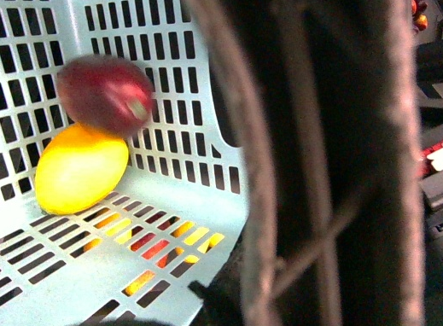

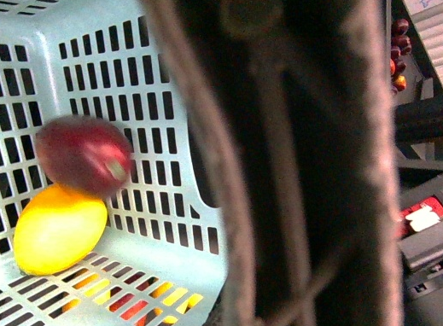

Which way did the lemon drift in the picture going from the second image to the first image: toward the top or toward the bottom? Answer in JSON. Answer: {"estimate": "toward the top"}
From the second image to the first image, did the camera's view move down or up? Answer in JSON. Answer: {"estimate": "down"}
